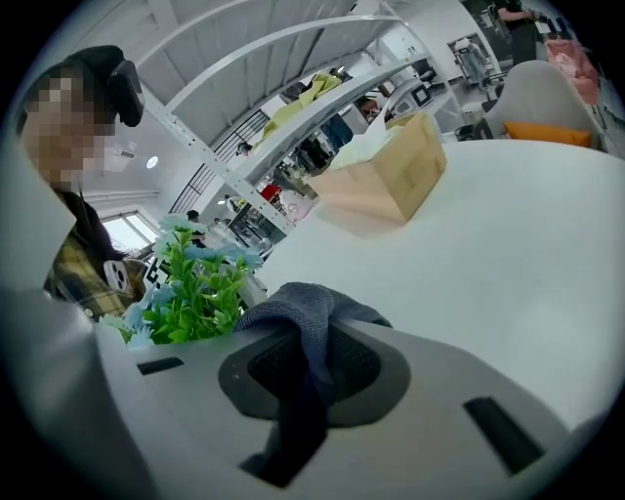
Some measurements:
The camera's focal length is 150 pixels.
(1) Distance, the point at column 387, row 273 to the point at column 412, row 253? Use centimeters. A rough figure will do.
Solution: 3 centimetres
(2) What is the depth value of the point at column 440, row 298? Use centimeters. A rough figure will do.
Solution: 8 centimetres
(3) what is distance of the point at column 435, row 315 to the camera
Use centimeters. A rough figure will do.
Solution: 8 centimetres
